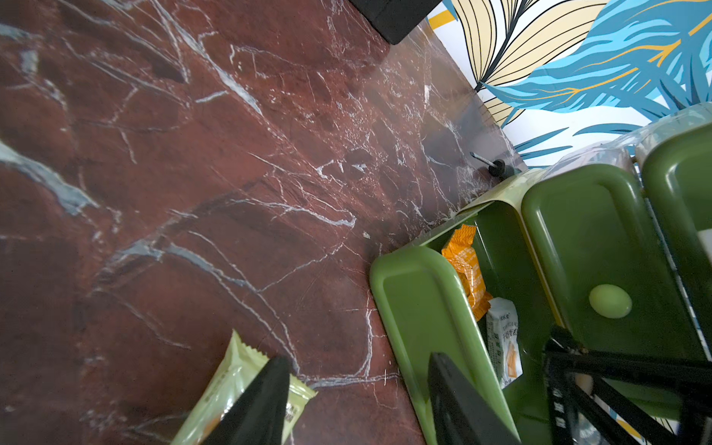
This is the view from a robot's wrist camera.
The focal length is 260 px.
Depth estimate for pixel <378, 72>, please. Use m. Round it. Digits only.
0.28
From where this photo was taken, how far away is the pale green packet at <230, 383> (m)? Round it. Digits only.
0.11
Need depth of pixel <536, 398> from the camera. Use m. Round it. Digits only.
0.26
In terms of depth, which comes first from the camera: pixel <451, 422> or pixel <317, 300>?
pixel <451, 422>
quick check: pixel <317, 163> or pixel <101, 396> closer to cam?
pixel <101, 396>
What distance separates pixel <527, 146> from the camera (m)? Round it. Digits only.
0.58
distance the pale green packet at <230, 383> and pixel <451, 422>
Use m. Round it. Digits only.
0.09
